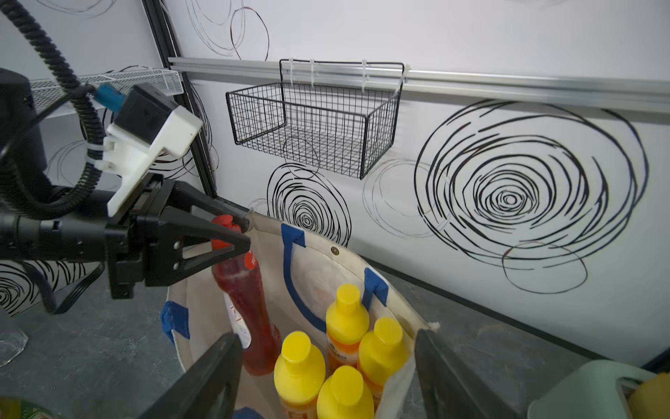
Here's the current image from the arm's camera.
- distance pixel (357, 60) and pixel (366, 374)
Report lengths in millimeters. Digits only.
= 468
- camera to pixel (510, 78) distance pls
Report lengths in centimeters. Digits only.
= 32.5
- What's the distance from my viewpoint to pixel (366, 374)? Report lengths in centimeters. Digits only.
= 24.4
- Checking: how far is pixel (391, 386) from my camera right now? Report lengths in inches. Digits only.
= 7.9
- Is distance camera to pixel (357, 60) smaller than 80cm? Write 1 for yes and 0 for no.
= 1
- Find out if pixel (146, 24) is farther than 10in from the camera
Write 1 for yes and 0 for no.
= 1
